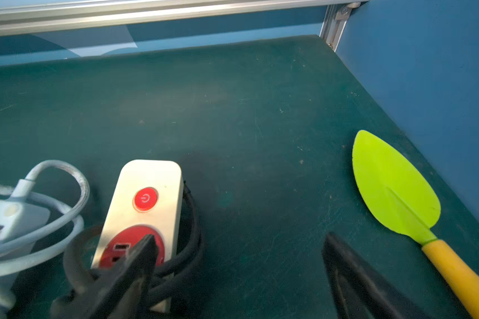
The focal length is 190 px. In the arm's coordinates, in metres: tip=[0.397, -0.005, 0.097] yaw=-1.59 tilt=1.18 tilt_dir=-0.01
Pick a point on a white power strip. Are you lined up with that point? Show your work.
White power strip: pixel (145, 208)
Going straight down, the gripper lands at: (238, 276)
Error right in the image ~ -0.065 m
Error up in the image ~ 0.029 m
Image right, in the arm's axes = (cos(yaw), sin(yaw)) = (cos(-1.59), sin(-1.59)) = (-0.019, -1.000)
Image up, in the arm's axes = (-sin(yaw), cos(yaw)) = (1.000, -0.019)
Move = error right * image right + error up * image up = -0.065 * (-0.019, -1.000) + 0.029 * (1.000, -0.019) = (0.030, 0.064) m
Goal = tip + move = (0.397, -0.005) + (0.030, 0.064) = (0.427, 0.059) m
Length of the move = sqrt(0.030**2 + 0.064**2) = 0.071 m
Lined up (within 0.02 m)? 0.071 >= 0.02, so no
